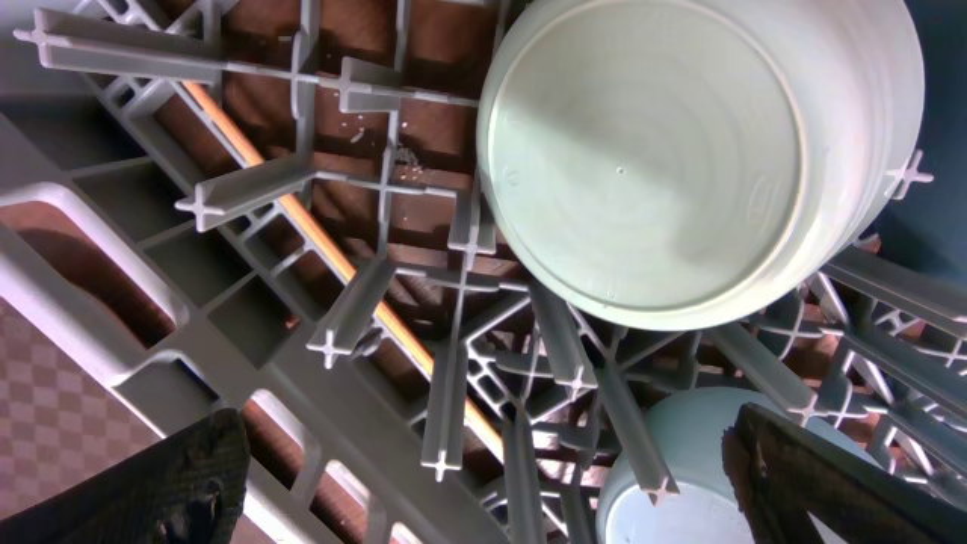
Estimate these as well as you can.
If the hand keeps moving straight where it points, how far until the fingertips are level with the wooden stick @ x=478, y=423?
11.6 cm
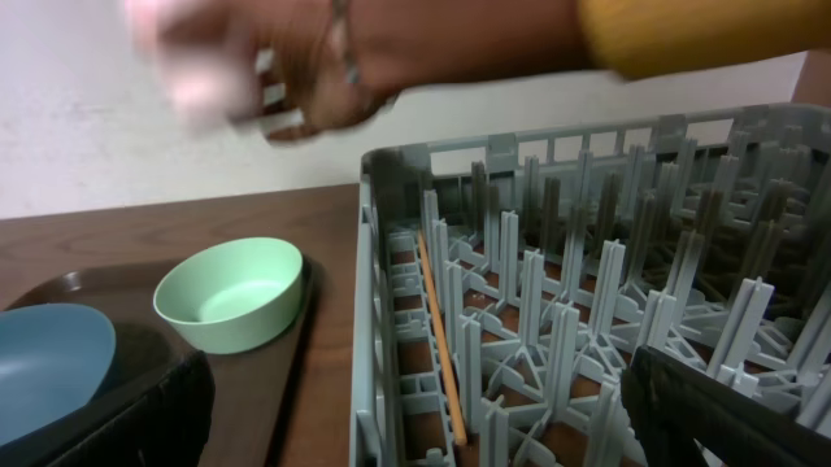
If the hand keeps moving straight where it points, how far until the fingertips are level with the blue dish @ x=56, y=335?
20.0 cm
